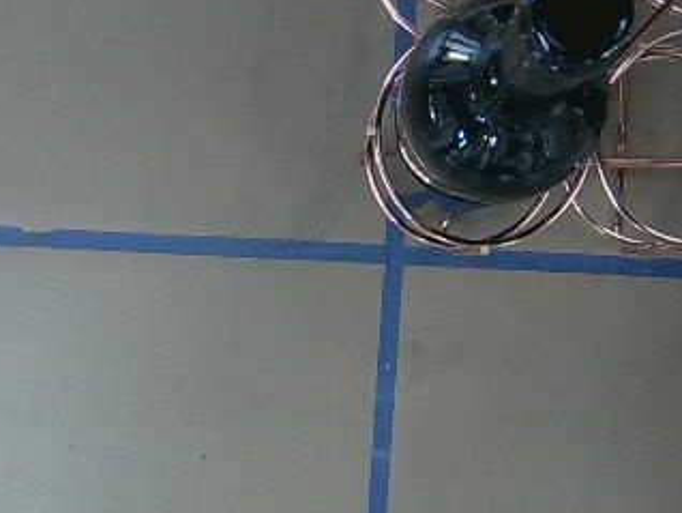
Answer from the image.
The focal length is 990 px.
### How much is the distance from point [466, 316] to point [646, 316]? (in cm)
9.2 centimetres

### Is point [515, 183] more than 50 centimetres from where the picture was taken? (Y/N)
N

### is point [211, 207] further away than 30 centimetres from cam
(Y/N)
Y

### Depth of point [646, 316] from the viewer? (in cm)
Roughly 50.9 centimetres.

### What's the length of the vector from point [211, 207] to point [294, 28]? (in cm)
It's about 9.8 centimetres.

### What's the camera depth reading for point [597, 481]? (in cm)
About 50.9 centimetres.

